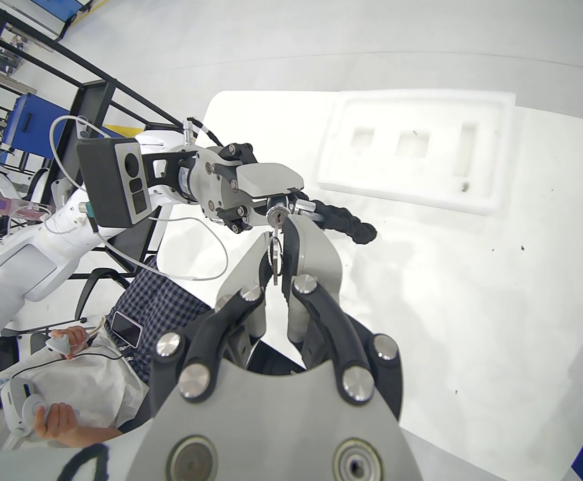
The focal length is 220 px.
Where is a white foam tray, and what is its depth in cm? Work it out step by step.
Location: (414, 150)
Edges: (326, 127), (508, 155)
Size in pixels = √((508 − 326)² + (155 − 127)²) = 184 px
Physical size ≈ 32.7 cm
Depth = focal length × physical size / size in pixels = 220 × 32.7 / 184 = 39.1 cm
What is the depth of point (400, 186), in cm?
38.9
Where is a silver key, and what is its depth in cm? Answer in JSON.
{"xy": [275, 257], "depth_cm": 11.0}
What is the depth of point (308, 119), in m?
0.520
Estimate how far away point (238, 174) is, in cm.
17.5
